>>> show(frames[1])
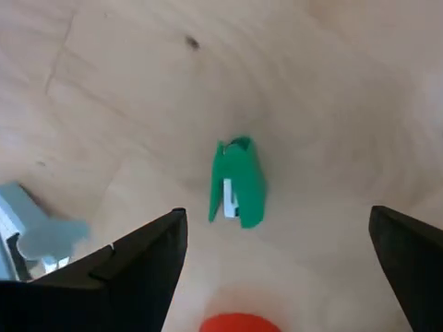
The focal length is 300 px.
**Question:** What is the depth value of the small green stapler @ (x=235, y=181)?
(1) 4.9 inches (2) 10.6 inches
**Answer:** (1)

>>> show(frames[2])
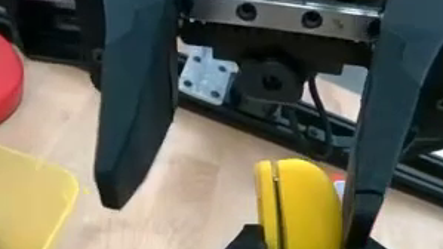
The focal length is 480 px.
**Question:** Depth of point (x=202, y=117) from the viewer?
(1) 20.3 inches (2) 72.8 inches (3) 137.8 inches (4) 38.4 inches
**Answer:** (1)

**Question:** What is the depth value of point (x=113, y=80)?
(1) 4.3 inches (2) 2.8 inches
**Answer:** (1)

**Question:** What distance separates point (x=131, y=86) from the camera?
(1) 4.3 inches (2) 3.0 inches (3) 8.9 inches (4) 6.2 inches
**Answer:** (1)

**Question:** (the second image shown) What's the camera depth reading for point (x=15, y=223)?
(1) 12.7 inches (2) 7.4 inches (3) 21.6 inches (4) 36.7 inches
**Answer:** (1)

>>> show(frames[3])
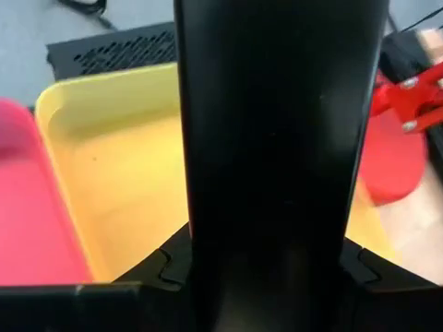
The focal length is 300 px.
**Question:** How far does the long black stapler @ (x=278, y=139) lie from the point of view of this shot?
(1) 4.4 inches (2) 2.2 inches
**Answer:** (2)

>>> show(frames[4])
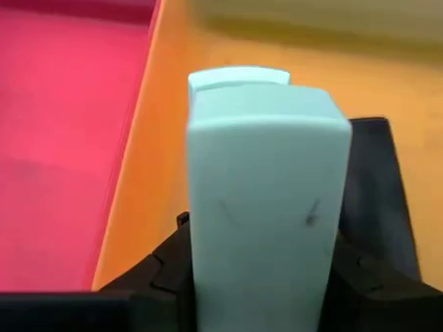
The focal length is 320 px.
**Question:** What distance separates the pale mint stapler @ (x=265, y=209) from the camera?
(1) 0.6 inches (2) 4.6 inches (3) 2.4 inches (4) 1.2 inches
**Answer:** (3)

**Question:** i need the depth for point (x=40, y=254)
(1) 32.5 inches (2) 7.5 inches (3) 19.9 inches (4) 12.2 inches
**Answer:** (2)

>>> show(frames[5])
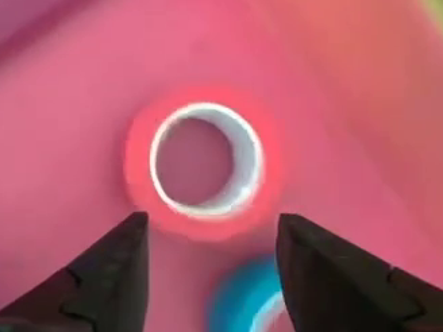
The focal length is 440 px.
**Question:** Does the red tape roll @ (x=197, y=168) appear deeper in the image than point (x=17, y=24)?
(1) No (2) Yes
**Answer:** (2)

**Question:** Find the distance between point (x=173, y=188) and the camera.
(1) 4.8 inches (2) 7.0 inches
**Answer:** (2)

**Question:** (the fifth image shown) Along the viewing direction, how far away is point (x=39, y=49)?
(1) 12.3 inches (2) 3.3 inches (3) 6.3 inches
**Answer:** (3)

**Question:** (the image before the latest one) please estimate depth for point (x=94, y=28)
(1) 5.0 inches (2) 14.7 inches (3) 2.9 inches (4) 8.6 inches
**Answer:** (4)

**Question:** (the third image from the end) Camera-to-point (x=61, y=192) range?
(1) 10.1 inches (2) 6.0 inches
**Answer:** (2)

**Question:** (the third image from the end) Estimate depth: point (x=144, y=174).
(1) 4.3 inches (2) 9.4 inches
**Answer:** (2)

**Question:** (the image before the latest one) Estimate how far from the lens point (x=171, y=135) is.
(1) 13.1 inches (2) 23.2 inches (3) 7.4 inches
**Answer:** (3)

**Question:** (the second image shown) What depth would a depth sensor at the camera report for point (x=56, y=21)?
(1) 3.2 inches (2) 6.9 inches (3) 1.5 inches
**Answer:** (2)

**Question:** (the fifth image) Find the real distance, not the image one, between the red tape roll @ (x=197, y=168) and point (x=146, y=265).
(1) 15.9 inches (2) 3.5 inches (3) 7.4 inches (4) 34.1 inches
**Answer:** (2)

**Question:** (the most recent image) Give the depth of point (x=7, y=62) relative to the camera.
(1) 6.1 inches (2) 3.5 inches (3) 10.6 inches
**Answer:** (1)

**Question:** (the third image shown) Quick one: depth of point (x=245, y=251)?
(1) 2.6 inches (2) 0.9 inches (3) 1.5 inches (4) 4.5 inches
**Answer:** (1)

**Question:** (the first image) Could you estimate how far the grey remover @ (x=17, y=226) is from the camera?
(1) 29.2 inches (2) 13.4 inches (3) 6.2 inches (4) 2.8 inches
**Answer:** (3)

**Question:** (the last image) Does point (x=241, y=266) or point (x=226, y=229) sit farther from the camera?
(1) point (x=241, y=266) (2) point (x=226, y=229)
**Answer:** (1)

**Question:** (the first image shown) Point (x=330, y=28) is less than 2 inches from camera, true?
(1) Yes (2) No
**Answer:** (2)

